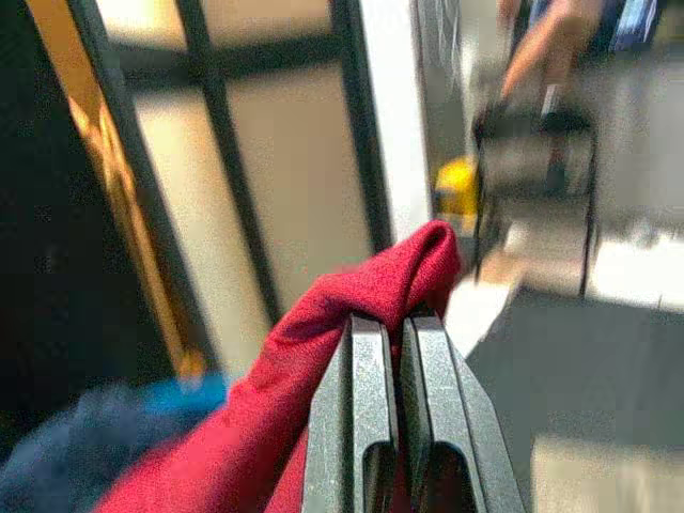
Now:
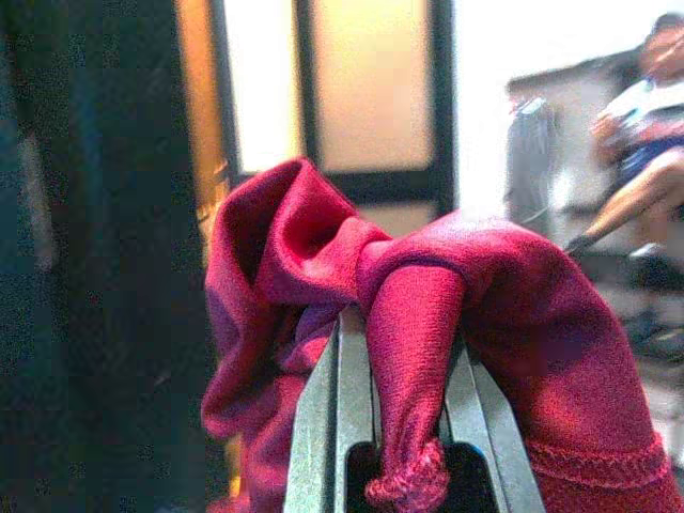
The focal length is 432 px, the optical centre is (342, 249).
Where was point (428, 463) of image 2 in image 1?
moved
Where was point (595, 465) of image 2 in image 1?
moved
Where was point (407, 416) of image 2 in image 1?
moved
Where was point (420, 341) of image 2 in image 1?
moved
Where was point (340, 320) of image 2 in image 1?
on the gripper
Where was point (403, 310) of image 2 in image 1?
moved
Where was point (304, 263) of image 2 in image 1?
moved
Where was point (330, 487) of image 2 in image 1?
on the gripper
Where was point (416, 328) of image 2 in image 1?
moved
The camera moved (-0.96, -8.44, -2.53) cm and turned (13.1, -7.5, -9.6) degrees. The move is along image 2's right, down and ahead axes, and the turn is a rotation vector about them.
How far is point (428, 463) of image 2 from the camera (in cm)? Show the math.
Same point in image 1: it moved, so can't triangulate
Depth ≈ 6.3 cm
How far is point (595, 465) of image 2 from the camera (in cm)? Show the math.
Same point in image 1: it moved, so can't triangulate
Depth ≈ 8.1 cm
